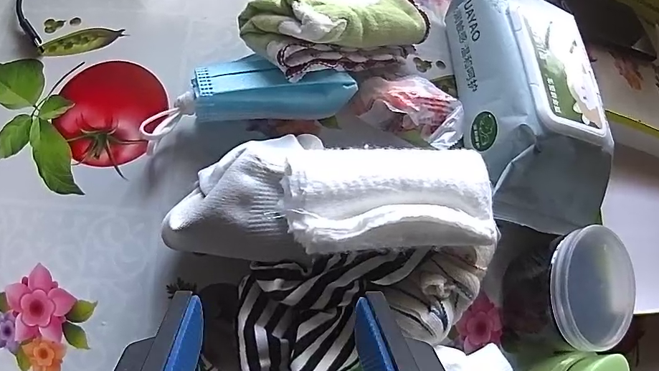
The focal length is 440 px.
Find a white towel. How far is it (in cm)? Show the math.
Position in the image: (351, 197)
Edges: (387, 149), (391, 248)
Size in the image = √((391 − 387)² + (248 − 149)²) = 99 px
Real size ≈ 4.3 cm
Depth = focal length × real size / size in the image = 440 × 4.3 / 99 = 19.1 cm
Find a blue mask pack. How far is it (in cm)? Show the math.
Position in the image: (247, 87)
Edges: (175, 101), (352, 78)
Size in the image = √((352 − 175)² + (101 − 78)²) = 178 px
Real size ≈ 9.6 cm
Depth = focal length × real size / size in the image = 440 × 9.6 / 178 = 23.7 cm
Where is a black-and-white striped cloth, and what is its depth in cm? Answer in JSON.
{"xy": [295, 311], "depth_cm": 19.1}
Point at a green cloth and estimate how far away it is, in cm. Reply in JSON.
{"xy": [363, 19], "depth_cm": 21.6}
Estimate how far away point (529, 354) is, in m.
0.230
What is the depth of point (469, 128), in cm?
25.5
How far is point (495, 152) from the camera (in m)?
0.233
